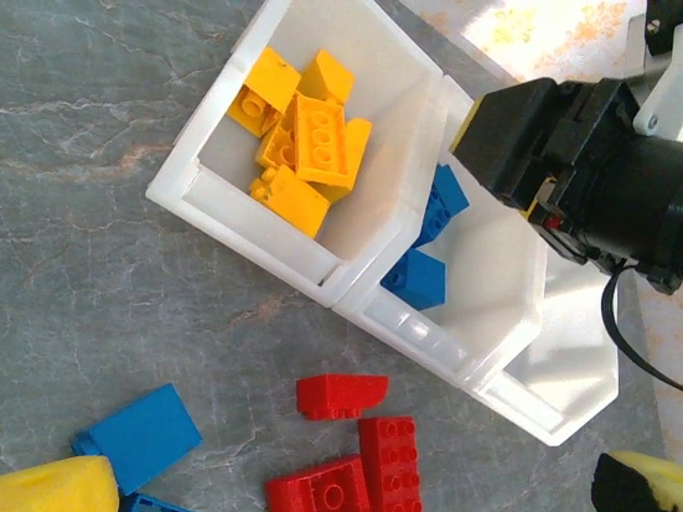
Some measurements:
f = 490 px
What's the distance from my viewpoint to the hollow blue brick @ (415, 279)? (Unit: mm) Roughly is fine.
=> The picture puts the hollow blue brick @ (415, 279) at a depth of 334 mm.
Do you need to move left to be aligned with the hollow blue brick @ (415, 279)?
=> No.
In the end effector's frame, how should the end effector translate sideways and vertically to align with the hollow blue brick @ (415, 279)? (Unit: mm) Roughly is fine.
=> To line the gripper up with the hollow blue brick @ (415, 279) in its own frame, it should move 44 mm right and 62 mm down.
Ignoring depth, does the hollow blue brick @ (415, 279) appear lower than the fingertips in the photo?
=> No.
